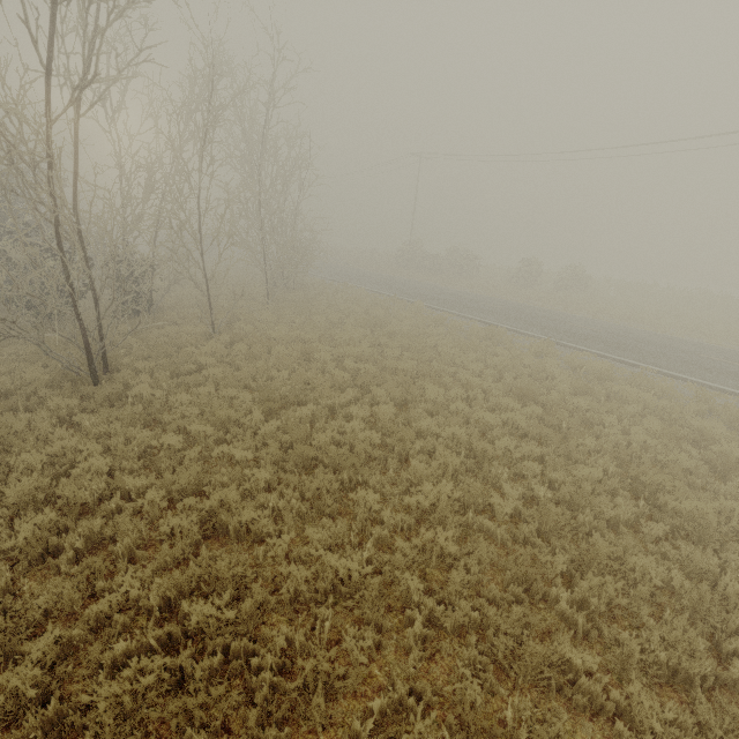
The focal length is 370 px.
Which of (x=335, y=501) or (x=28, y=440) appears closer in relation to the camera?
(x=335, y=501)

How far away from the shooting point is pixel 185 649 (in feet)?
14.5

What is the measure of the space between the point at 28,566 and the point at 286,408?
5.65 metres

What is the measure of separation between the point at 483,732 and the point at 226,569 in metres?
3.40

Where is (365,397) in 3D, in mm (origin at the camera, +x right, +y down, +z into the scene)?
(-112, 782, 10219)

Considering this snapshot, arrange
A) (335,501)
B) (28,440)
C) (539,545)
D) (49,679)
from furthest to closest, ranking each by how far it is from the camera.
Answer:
(28,440) → (335,501) → (539,545) → (49,679)

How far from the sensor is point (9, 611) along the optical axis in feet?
13.8

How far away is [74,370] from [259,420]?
5.87 m

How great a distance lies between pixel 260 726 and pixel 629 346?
61.8 ft

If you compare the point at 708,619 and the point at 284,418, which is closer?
the point at 708,619

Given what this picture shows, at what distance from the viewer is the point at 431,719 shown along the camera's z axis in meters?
3.63

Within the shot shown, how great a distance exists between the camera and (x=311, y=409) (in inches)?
361

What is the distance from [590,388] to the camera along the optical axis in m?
11.6

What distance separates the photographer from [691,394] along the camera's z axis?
12477 millimetres

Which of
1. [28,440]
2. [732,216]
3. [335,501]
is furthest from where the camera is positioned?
[732,216]

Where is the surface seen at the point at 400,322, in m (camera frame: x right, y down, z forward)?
(1.53, -2.34, 18.48)

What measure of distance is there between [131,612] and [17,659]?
1.08 m

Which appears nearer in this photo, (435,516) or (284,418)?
(435,516)

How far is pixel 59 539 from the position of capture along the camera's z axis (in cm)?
547

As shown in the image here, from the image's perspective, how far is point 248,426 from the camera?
8727 millimetres

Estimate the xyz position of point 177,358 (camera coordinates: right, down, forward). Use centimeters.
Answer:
(-630, -36, 1212)

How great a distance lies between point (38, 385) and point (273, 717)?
1004cm

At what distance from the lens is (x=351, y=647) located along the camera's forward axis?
14.0 feet
